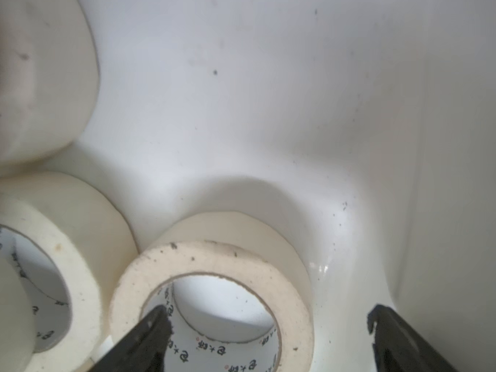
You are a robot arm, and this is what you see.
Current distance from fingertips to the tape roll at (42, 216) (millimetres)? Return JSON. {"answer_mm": 128}
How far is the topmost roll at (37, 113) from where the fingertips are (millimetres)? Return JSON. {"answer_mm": 139}
